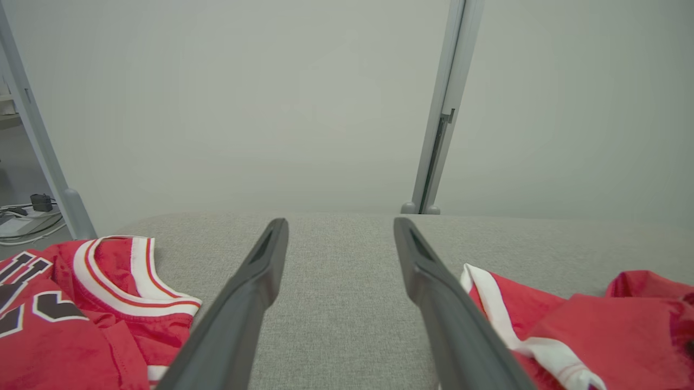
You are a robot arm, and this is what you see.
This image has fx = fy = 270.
Between the surface at (148, 369) and the light grey upright post @ (441, 118), the greater distance from the camera belongs to the light grey upright post @ (441, 118).
Measured from the camera, the surface at (266, 89) sits behind the surface at (306, 309) by 37 centimeters.
The additional distance from the camera to the surface at (566, 190), beyond the surface at (129, 264), is 48 centimeters.
Along the camera's viewing axis, the surface at (284, 368) is 20 centimeters out.
The direct distance between the light grey upright post @ (441, 118) and the surface at (306, 309) works out to 60 centimeters.
The distance between the lens and the surface at (133, 304) is 23 centimeters.
